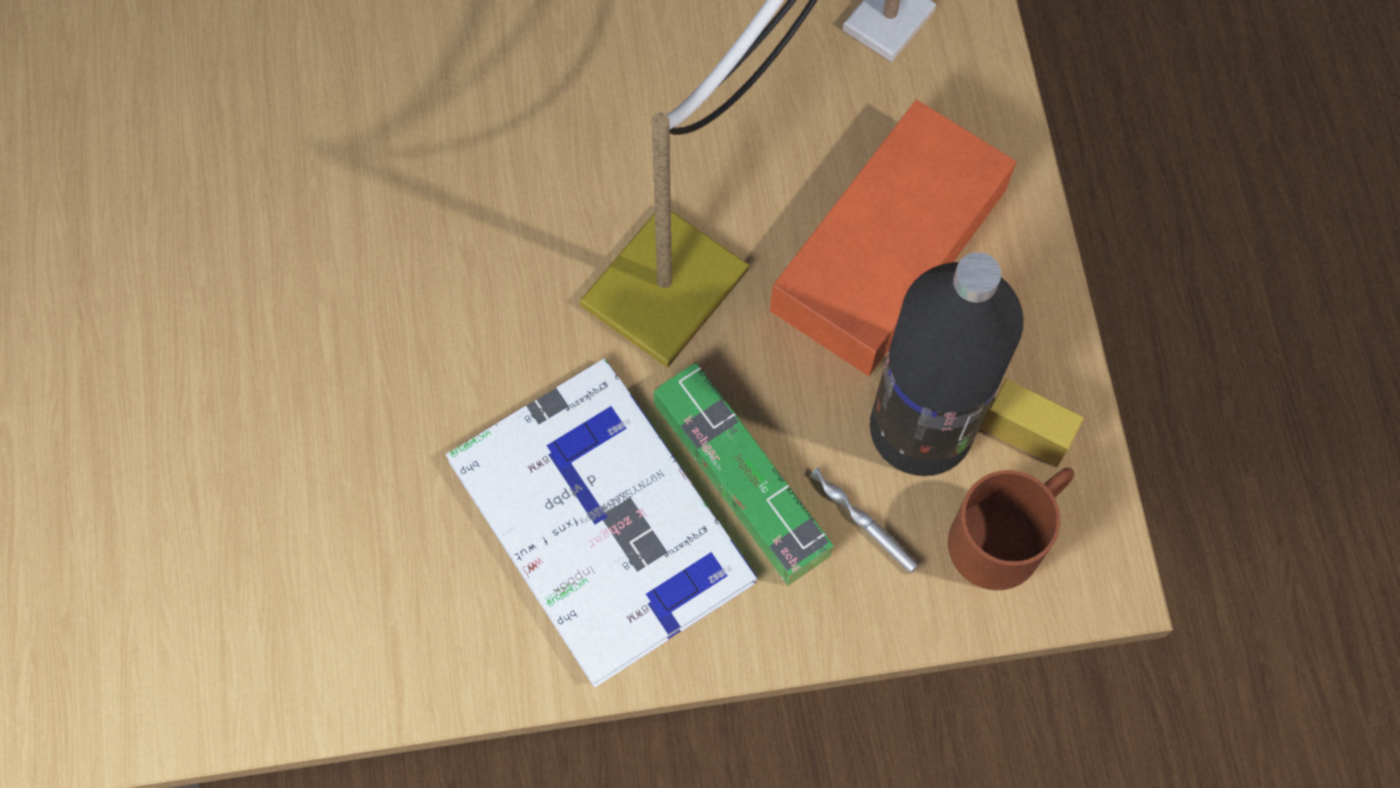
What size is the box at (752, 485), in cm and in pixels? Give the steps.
Physical size: about 19.5 cm
Endpoints: (672, 377), (813, 568)
Size in pixels = sqrt((813 - 672)^2 + (568 - 377)^2) = 237 px
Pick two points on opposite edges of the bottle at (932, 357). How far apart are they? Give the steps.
Physical size: about 8.5 cm
Endpoints: (892, 339), (998, 387)
Size in pixels = sqrt((998 - 892)^2 + (387 - 339)^2) = 116 px
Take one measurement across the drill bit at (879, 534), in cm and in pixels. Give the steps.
Physical size: about 11.5 cm
Endpoints: (813, 471), (915, 569)
Size in pixels = sqrt((915 - 813)^2 + (569 - 471)^2) = 141 px
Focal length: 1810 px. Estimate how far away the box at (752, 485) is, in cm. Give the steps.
Distance = focal length * physical size / size in pixels = 1810 * 19.5 / 237 = 148.9 cm
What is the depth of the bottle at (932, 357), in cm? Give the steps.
Distance = focal length * physical size / size in pixels = 1810 * 8.5 / 116 = 132.6 cm
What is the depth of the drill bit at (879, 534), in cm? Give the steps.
Distance = focal length * physical size / size in pixels = 1810 * 11.5 / 141 = 147.6 cm
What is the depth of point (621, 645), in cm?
142.8
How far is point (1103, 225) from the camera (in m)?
2.423
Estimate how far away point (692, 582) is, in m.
1.446
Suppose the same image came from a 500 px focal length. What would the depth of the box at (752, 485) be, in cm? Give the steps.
Distance = focal length * physical size / size in pixels = 500 * 19.5 / 237 = 41.1 cm
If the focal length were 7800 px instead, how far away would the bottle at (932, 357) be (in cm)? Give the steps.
Distance = focal length * physical size / size in pixels = 7800 * 8.5 / 116 = 571.6 cm
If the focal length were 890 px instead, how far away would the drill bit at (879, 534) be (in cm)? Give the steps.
Distance = focal length * physical size / size in pixels = 890 * 11.5 / 141 = 72.6 cm
